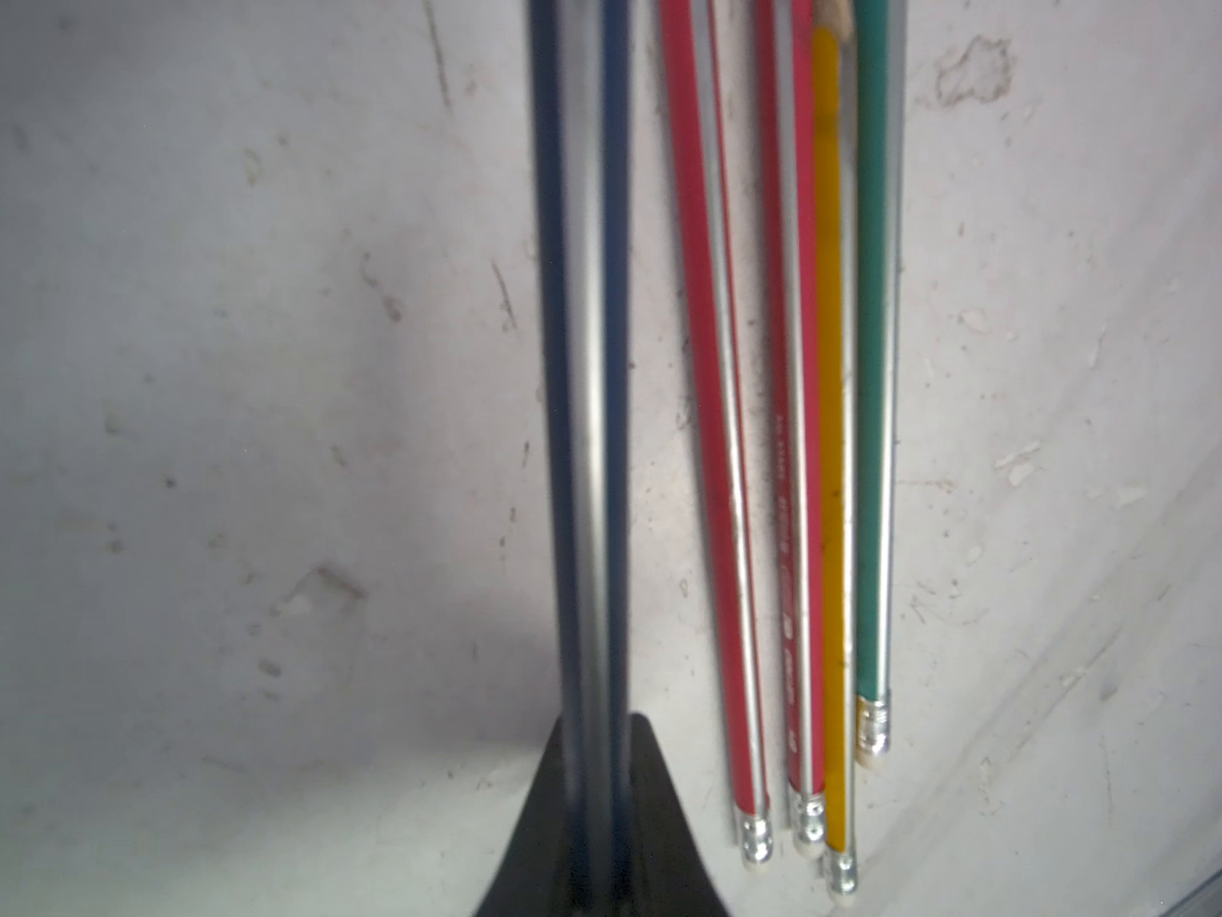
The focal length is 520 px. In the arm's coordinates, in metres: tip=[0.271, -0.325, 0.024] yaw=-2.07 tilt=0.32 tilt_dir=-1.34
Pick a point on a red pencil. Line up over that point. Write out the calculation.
Red pencil: at (690, 52)
Where the gripper would land: (604, 721)
Gap right in the image ≈ 0.012 m
Gap up in the image ≈ 0.104 m
Image right, in the arm's axes = (cos(yaw), sin(yaw)) = (cos(-2.07), sin(-2.07)) = (-0.479, -0.878)
Image up, in the arm's axes = (-sin(yaw), cos(yaw)) = (0.878, -0.479)
Move = gap right * image right + gap up * image up = 0.012 * (-0.479, -0.878) + 0.104 * (0.878, -0.479) = (0.086, -0.060) m
Goal = tip + move = (0.271, -0.325) + (0.086, -0.060) = (0.357, -0.385) m
Length of the move = sqrt(0.086^2 + (-0.060)^2) = 0.105 m
Lined up to begin with (within 0.02 m)? 0.105 >= 0.02, so no
